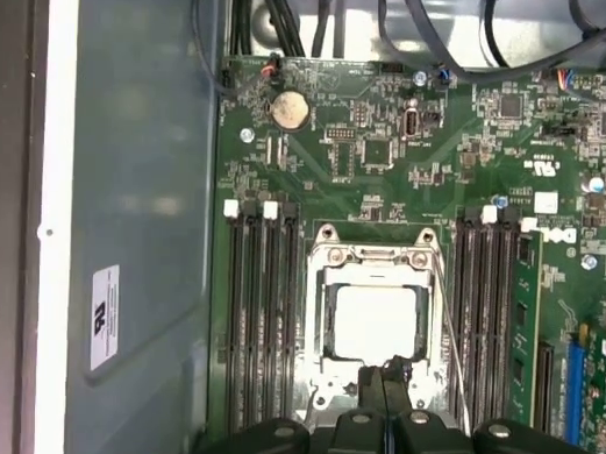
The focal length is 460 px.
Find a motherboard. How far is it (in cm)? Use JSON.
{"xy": [517, 238], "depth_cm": 25.2}
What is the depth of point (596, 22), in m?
0.275
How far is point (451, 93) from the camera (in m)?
0.259
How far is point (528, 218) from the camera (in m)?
0.240
